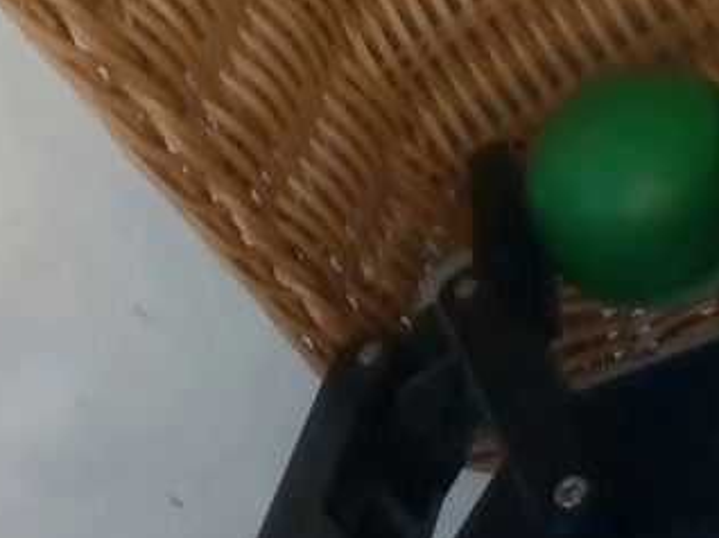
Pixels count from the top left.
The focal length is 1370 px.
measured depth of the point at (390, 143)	311 millimeters
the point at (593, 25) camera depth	294 millimeters
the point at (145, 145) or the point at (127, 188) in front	the point at (145, 145)
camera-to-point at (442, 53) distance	302 millimeters
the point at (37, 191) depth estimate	350 millimeters
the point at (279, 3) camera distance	291 millimeters
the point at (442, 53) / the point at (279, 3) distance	37 millimeters
